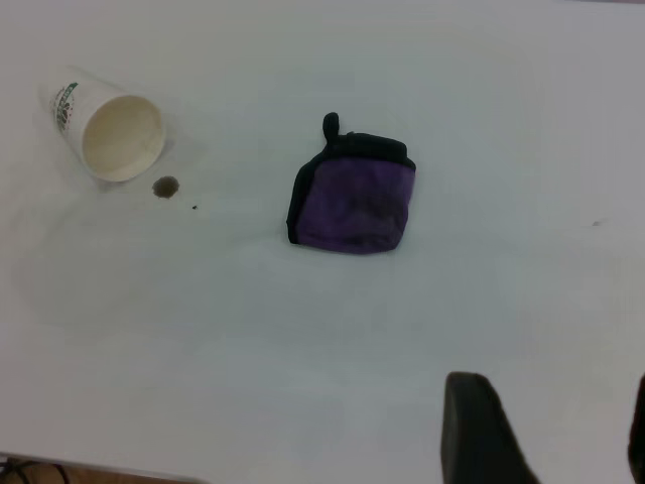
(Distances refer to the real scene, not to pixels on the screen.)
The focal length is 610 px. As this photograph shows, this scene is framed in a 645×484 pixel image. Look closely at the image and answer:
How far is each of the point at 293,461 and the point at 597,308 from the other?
270 millimetres

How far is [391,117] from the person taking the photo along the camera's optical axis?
620 millimetres

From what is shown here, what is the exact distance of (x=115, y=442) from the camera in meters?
0.468

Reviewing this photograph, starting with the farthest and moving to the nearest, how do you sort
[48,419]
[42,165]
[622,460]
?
[42,165] > [48,419] > [622,460]

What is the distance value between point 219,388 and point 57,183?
10.86 inches

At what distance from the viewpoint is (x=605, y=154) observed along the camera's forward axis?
578 mm

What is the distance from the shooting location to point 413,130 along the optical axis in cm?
60.9

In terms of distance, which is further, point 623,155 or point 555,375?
point 623,155

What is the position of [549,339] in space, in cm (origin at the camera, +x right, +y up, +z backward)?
(18.4, -7.3, -48.7)

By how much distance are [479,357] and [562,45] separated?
0.371m

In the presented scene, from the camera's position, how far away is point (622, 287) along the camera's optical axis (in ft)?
1.662

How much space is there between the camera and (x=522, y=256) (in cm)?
52.7

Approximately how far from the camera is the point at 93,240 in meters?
0.566

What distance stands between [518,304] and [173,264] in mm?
297

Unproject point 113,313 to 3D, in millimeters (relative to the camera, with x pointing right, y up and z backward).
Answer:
(-174, -56, -526)

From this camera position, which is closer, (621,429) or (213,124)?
(621,429)

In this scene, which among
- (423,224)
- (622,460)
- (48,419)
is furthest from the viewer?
(423,224)

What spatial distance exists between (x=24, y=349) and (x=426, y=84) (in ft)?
1.498

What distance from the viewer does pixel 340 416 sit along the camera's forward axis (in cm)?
46.6

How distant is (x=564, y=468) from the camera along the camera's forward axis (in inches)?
17.21

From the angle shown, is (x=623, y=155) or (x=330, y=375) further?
(x=623, y=155)

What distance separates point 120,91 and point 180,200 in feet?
0.367

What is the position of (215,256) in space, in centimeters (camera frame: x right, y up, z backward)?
(-9.1, -0.8, -54.8)
